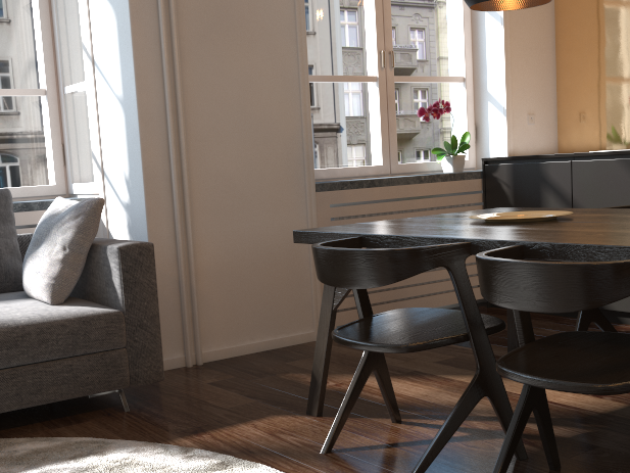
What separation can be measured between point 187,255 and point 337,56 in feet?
162

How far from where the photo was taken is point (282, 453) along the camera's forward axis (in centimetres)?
287

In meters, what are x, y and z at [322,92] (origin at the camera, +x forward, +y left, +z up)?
(52.44, -0.41, 8.27)

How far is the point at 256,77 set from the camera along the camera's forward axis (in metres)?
4.43

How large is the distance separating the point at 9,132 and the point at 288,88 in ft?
166

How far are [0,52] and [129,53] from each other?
51.2 m

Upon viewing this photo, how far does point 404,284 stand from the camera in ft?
16.5

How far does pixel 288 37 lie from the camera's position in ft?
14.9

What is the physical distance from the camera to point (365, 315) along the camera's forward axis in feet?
9.78

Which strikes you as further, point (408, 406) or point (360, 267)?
point (408, 406)

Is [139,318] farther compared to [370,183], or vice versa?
[370,183]

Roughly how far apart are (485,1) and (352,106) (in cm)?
5586

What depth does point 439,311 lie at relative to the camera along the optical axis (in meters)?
2.95

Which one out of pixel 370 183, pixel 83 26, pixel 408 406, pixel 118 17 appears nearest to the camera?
pixel 408 406

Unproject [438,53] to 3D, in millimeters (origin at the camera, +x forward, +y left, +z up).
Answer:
(60300, -8162, 12047)

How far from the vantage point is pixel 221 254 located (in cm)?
434

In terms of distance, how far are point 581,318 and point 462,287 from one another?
1.26 metres

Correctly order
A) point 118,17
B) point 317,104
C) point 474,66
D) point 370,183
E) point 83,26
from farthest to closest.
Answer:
point 317,104 → point 474,66 → point 370,183 → point 83,26 → point 118,17

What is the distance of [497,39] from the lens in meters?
5.44

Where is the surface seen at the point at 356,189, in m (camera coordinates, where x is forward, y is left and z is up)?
(4.80, -0.22, 0.25)

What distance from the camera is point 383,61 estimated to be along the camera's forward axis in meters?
5.15

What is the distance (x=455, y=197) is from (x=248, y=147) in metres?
1.41
